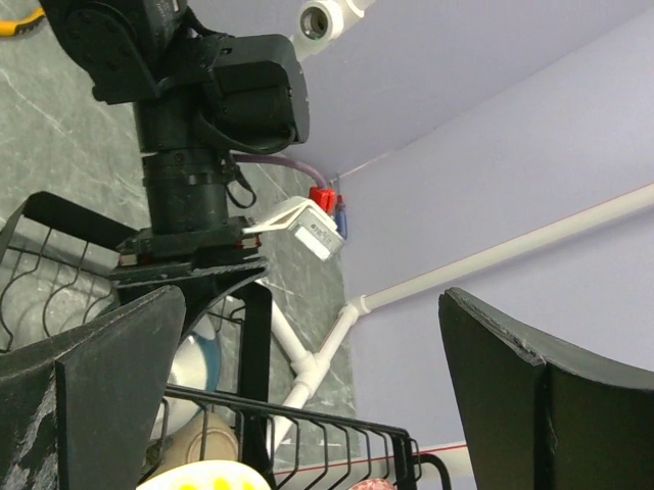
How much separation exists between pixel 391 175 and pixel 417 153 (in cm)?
6.4

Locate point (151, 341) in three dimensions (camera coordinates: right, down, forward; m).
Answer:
(-0.049, 0.027, 0.123)

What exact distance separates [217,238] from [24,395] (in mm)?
231

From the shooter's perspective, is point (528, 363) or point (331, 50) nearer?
point (528, 363)

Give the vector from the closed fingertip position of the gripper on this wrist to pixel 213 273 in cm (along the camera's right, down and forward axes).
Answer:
(-6.9, 0.0, 14.2)

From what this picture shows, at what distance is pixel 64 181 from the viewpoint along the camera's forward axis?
47.6cm

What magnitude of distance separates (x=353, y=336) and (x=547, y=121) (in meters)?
0.486

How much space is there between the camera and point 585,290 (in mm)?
590

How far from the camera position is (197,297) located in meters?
0.297

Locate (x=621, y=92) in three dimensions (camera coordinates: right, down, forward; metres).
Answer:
(0.441, -0.229, 0.656)

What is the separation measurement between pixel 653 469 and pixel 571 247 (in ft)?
2.098

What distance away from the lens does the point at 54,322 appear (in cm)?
41.5

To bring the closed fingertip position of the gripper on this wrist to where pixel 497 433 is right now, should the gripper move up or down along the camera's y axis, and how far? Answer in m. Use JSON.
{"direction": "down", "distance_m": 0.024}

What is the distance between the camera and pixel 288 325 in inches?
25.10

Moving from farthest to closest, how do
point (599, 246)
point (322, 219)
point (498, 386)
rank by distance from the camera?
point (599, 246), point (322, 219), point (498, 386)

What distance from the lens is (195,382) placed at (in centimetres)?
32.4

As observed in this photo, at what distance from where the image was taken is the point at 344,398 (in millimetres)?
719

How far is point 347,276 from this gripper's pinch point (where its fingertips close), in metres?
0.710

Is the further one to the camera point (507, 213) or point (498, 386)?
point (507, 213)

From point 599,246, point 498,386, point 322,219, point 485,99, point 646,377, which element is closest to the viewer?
point 646,377

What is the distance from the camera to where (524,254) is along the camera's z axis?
65.7cm

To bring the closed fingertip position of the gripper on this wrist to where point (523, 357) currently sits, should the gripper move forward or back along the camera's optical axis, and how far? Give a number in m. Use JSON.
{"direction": "back", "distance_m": 0.063}

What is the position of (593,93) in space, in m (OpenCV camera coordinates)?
(0.414, -0.236, 0.682)

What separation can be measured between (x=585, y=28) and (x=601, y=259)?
1.243ft

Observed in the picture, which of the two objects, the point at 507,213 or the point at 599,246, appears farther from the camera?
the point at 507,213

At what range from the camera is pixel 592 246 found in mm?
603

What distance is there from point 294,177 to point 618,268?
0.544 metres
